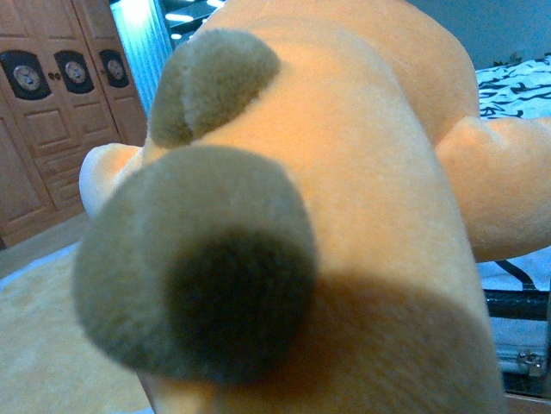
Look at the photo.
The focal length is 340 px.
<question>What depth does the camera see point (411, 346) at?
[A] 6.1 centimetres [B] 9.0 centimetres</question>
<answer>A</answer>
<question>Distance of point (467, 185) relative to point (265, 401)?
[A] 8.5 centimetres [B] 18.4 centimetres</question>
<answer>A</answer>
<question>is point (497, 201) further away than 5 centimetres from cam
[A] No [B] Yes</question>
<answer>B</answer>
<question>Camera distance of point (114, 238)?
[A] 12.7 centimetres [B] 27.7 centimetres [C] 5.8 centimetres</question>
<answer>C</answer>
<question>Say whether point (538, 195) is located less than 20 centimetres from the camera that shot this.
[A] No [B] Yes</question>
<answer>B</answer>
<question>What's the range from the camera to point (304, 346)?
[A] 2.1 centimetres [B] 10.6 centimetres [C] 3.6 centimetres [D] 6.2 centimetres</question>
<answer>D</answer>
